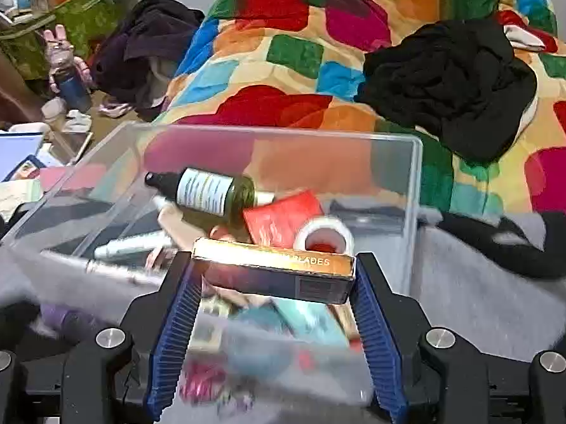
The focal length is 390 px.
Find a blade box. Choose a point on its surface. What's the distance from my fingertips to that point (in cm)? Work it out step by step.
Where the fingertips would meet: at (274, 274), depth ≈ 12.9 cm
Blade box: at (274, 270), depth ≈ 11.0 cm
Forward = object depth − fingertip depth = 11.0 − 12.9 = -1.9 cm
Right of the fingertips ≈ 0.0 cm
Down from the fingertips ≈ -0.7 cm
Straight-line distance = √(forward² + right² + down²) = √((-1.9)² + 0.0² + (-0.7)²) = 2.0 cm
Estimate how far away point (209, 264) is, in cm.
11.3
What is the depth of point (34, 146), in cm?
81.3
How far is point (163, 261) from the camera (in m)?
0.283
